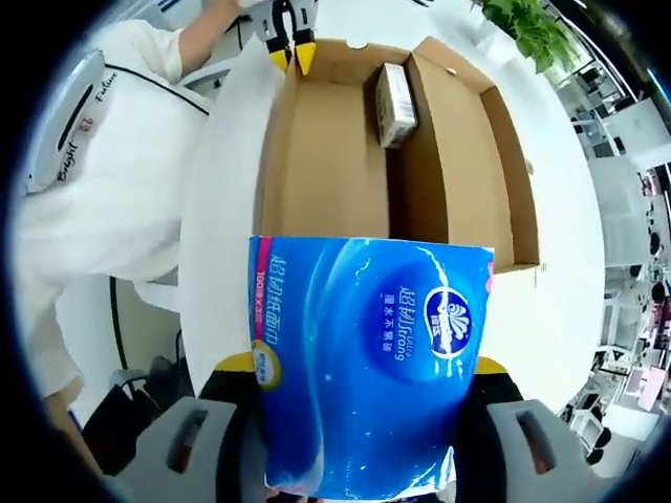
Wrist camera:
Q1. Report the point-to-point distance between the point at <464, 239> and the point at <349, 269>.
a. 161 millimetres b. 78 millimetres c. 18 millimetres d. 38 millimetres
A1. a. 161 millimetres

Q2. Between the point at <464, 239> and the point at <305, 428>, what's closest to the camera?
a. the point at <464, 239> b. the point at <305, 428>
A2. b. the point at <305, 428>

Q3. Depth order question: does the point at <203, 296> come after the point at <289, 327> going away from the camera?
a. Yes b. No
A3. a. Yes

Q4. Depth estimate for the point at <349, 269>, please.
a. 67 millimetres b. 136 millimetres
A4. a. 67 millimetres

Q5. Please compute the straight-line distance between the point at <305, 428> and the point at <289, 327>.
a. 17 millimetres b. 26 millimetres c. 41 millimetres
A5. c. 41 millimetres

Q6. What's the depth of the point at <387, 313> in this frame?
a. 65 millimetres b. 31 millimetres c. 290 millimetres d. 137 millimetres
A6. a. 65 millimetres

